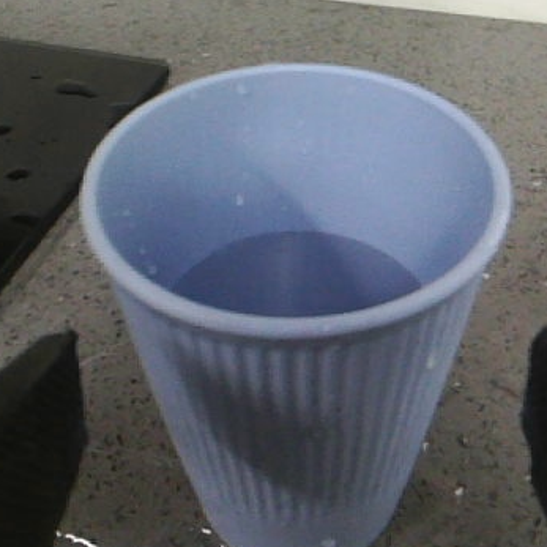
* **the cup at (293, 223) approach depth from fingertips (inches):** 3
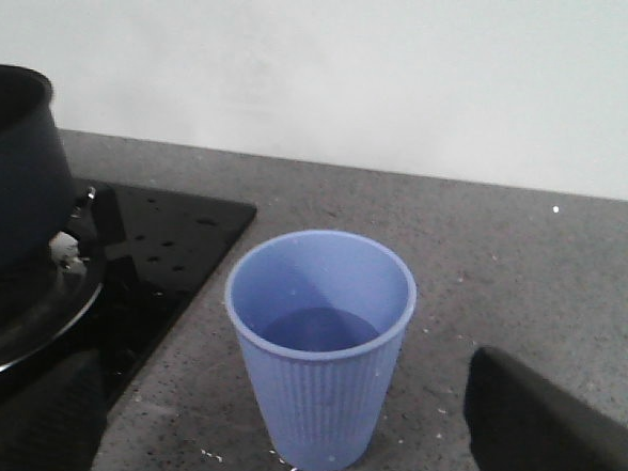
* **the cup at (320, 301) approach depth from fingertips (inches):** 6
